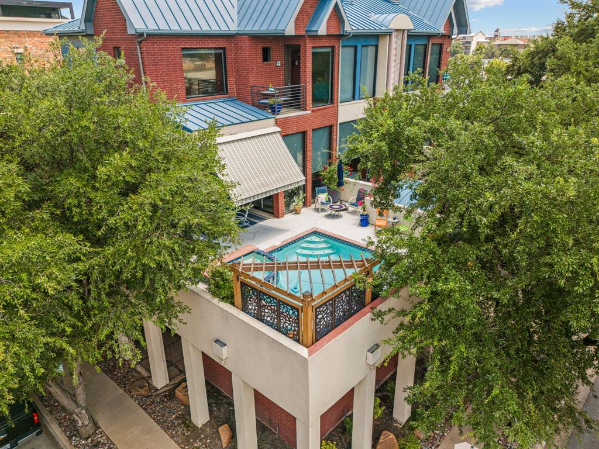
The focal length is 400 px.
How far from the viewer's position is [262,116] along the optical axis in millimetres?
19344

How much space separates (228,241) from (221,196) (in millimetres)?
1935

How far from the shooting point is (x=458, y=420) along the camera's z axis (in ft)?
27.3

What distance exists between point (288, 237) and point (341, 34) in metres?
11.7

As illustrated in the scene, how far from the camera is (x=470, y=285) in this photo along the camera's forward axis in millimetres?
8570

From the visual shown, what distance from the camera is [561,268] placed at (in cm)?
735

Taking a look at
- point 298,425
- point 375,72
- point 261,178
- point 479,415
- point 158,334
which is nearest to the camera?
point 479,415

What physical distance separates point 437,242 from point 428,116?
15.4 feet

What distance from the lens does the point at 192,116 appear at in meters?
18.0

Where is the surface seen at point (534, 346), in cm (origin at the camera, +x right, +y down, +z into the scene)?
(560, 291, 945)

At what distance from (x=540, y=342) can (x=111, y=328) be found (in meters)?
10.2

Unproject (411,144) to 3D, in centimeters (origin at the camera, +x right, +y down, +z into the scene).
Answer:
(321, -230, 1135)

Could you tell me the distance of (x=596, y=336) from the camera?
7875mm

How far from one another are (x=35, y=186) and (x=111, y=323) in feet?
12.5

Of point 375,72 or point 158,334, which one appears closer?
point 158,334

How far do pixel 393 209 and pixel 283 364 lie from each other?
648cm

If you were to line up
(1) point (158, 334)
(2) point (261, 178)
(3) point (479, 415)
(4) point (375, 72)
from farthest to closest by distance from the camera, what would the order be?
(4) point (375, 72) > (2) point (261, 178) > (1) point (158, 334) > (3) point (479, 415)

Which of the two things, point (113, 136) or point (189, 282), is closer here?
point (113, 136)

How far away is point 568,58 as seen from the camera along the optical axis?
22.8 m

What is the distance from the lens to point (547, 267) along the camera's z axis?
803cm

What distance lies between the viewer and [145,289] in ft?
34.2

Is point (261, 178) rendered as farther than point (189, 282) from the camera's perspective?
Yes

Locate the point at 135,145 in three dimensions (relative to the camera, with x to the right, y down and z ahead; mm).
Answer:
(-4111, -1986, 9930)
